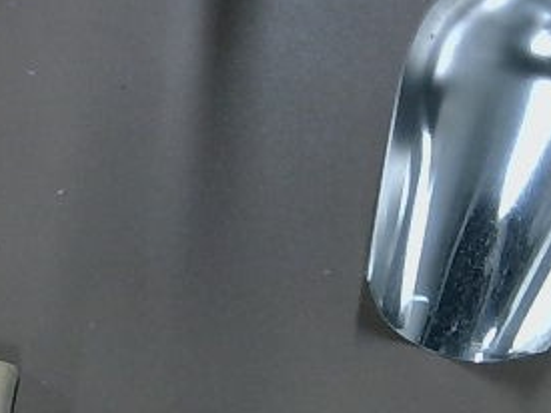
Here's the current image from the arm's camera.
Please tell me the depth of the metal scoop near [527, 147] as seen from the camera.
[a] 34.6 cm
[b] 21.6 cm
[a]
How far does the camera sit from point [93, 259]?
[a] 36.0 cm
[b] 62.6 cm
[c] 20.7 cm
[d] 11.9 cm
[a]
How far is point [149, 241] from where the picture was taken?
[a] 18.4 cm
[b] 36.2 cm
[b]
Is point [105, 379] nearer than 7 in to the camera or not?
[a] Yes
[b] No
[b]
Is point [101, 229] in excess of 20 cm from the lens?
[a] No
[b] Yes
[b]
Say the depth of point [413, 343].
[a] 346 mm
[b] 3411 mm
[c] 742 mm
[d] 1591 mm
[a]
